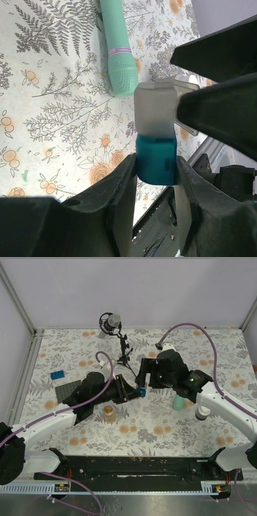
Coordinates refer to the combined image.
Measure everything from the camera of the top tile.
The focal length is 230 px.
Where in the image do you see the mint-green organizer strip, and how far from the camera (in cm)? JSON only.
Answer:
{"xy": [118, 48], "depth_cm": 34.7}

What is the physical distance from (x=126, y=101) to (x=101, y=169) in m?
0.124

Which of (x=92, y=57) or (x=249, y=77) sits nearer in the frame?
(x=249, y=77)

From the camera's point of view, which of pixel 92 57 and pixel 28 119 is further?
pixel 92 57

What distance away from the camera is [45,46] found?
0.301 metres

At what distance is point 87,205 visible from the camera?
2.82 inches

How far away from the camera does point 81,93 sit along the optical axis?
1.090 ft

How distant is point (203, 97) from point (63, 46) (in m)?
0.272

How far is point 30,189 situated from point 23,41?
0.169 m

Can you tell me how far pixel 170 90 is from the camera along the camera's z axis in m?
0.113

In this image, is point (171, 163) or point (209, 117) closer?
point (209, 117)

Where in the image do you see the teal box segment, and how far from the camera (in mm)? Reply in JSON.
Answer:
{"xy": [156, 159], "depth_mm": 124}

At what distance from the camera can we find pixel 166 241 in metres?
0.437

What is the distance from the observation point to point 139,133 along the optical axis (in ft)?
0.417

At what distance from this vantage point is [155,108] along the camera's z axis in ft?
0.385

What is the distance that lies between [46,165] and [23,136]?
4.3cm

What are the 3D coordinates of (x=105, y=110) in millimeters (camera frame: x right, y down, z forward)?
(-34, -28, 362)

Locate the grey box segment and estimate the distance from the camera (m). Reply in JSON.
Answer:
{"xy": [156, 110], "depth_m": 0.118}

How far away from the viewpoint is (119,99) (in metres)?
0.386

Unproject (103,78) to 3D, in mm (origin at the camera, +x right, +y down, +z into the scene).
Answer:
(-37, -77, 365)
